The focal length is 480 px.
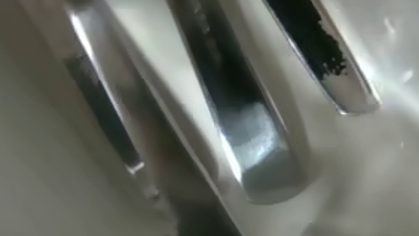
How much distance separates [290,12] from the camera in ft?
0.39

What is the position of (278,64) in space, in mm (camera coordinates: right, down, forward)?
(18, -14, 124)

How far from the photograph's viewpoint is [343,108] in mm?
130

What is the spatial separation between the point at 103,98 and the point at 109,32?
0.055 feet

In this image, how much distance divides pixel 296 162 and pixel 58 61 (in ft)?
0.22

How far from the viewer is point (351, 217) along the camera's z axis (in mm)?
138

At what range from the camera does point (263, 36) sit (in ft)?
0.40

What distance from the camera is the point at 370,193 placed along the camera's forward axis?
0.449 ft

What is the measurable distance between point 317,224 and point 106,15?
81mm

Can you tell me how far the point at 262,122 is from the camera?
127 mm

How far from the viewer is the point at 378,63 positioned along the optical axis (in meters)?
0.13

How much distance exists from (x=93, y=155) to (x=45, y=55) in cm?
2.7

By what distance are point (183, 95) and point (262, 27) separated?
26mm

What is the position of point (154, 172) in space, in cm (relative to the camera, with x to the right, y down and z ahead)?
(-1.4, 1.4, 12.5)

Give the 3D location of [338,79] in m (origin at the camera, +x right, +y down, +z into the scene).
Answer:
(0.035, -0.010, 0.127)

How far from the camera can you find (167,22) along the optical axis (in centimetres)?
11.8

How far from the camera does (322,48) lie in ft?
0.41
